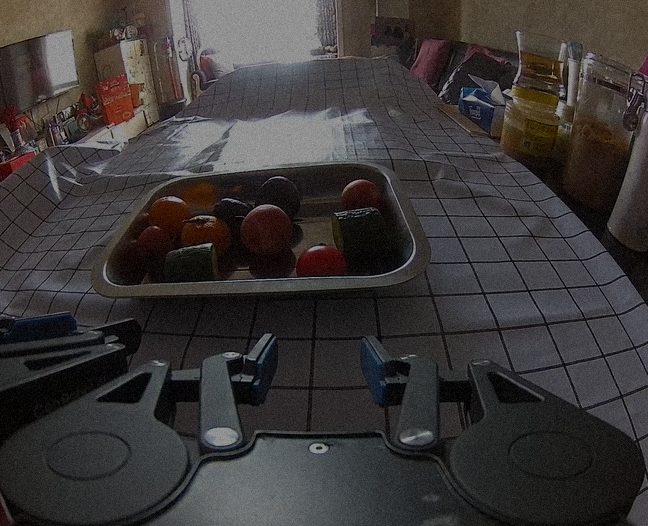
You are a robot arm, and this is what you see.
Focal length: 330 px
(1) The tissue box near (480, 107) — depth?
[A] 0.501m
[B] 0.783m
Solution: [A] 0.501m
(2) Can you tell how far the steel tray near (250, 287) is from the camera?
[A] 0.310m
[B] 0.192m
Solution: [B] 0.192m
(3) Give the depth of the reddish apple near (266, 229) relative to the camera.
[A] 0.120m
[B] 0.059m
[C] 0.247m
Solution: [C] 0.247m
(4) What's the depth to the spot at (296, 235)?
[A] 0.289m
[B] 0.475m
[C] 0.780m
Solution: [A] 0.289m
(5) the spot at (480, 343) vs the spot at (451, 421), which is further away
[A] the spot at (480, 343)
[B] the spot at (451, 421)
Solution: [A] the spot at (480, 343)
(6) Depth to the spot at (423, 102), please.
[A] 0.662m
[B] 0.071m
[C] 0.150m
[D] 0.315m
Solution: [A] 0.662m
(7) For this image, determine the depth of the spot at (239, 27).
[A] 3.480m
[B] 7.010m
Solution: [A] 3.480m
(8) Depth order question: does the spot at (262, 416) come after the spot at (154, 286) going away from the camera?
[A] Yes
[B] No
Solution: [B] No
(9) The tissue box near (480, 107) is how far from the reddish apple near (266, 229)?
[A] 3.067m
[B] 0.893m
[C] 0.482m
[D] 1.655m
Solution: [C] 0.482m
